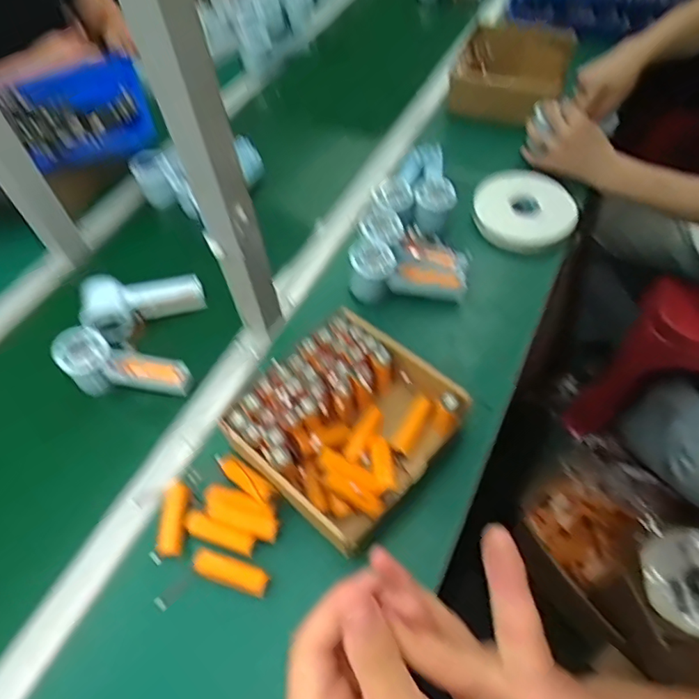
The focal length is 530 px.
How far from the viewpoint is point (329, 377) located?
563 millimetres

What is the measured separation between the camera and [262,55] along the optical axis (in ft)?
3.34

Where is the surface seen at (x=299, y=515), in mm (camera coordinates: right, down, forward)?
(-52, 172, 545)

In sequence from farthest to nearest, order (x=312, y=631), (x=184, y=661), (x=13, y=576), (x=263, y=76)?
(x=263, y=76) → (x=13, y=576) → (x=184, y=661) → (x=312, y=631)

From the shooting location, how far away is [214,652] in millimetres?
506

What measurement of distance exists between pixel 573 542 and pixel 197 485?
86.6cm

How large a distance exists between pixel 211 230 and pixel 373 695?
436mm

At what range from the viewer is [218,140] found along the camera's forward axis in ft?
1.51

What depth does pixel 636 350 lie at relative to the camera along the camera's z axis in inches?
46.96

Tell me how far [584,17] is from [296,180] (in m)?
0.67

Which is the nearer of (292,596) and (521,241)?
(292,596)

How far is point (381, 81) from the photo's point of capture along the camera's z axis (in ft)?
4.59

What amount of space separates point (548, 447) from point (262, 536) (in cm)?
79.7

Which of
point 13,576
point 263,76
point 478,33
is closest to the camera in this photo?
point 13,576

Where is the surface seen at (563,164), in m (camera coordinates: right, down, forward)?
(0.337, -0.291, 0.827)

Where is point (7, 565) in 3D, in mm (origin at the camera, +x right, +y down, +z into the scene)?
(-450, 284, 691)

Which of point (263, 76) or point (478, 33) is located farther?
point (263, 76)

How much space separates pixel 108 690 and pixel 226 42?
3.536 ft

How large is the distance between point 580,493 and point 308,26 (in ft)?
3.84

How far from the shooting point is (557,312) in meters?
1.27

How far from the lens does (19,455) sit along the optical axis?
0.69 m

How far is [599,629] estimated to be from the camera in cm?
103.1
